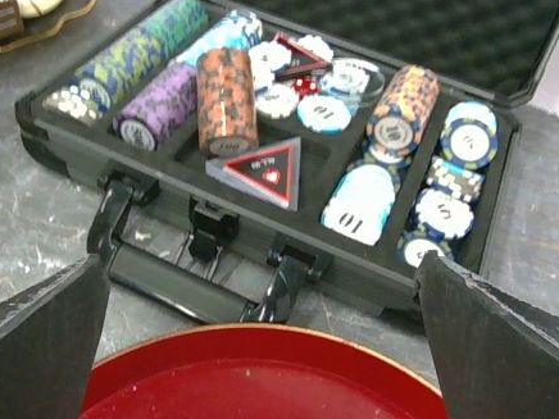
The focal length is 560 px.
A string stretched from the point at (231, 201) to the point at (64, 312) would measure 9.0 in.
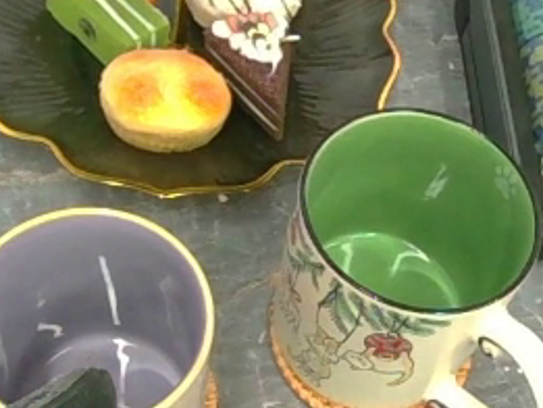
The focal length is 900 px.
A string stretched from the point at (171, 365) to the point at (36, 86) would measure 7.0 in.
